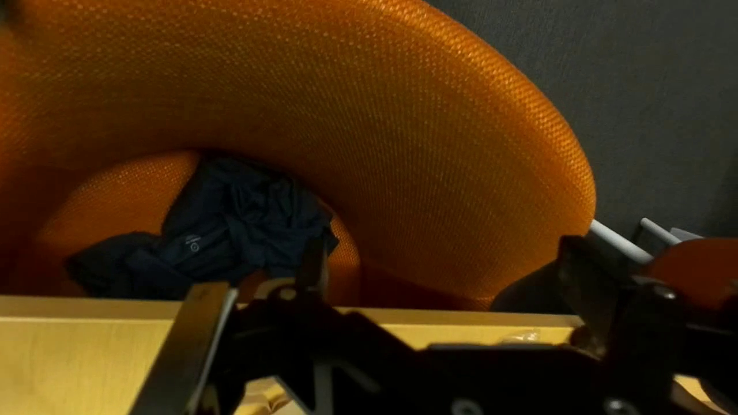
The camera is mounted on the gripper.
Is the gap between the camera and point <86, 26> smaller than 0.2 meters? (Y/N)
N
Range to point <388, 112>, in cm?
~33.8 centimeters
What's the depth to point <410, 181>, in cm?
~41.8 centimeters
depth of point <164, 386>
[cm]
~8.1 centimeters
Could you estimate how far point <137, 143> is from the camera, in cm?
~46.0 centimeters
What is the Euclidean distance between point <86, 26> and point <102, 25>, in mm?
~9 millimeters
